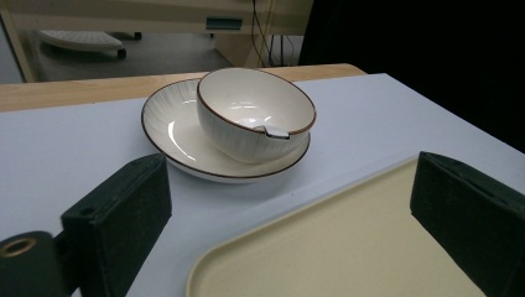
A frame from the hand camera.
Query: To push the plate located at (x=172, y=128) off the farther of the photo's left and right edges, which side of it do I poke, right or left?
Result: left
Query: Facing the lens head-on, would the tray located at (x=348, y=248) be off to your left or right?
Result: left
